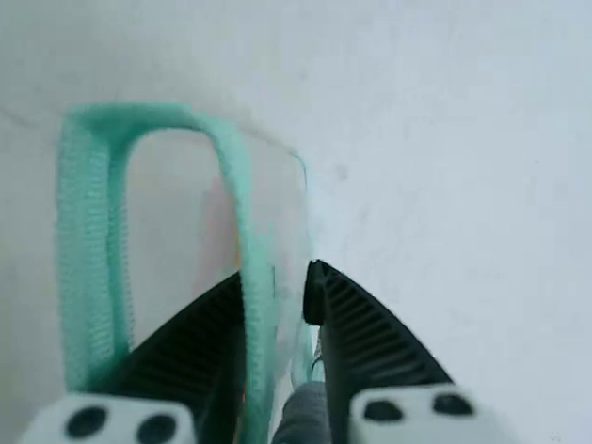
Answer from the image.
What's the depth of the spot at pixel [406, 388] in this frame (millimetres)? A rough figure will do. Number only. 84
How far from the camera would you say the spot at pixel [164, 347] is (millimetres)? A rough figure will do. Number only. 95
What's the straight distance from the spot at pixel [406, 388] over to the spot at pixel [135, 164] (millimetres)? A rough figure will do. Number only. 236
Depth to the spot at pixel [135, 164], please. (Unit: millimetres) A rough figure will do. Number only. 273
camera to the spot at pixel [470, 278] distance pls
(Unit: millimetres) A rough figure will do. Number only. 305
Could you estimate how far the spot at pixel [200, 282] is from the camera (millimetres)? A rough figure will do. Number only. 282
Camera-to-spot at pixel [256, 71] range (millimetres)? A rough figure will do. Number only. 280
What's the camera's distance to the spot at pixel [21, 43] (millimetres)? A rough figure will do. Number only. 263
